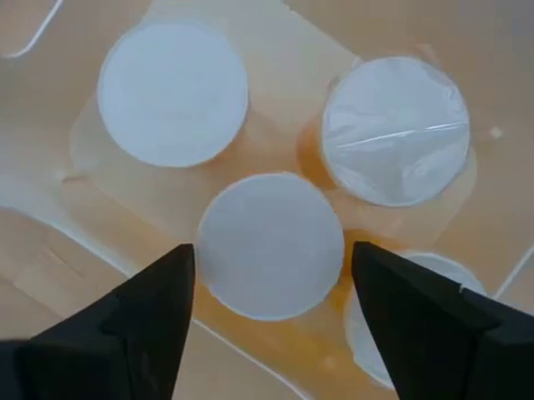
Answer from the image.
Planning a pinch grasp on the orange bottle: how wide is it?
=> 1.7 inches
what is distance of the orange bottle to the camera
=> 4.1 inches
